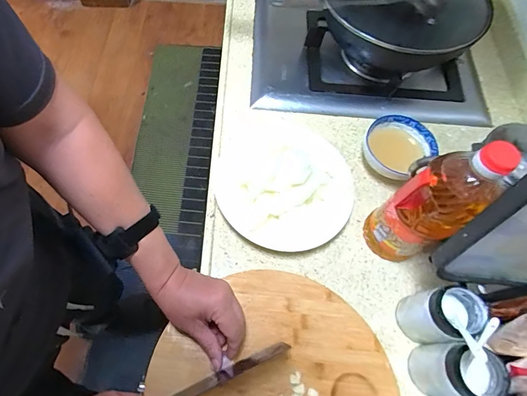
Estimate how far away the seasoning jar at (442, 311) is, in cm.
47.6
